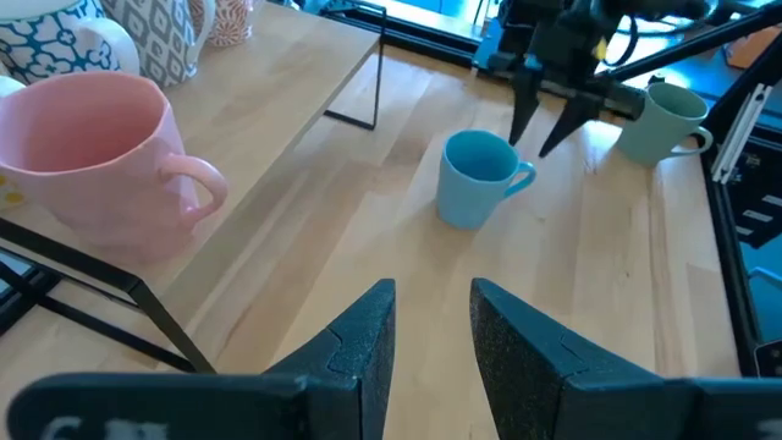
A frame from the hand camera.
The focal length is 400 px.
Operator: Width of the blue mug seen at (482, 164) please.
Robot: 118 mm.
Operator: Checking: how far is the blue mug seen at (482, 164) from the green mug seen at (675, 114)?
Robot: 352 mm.
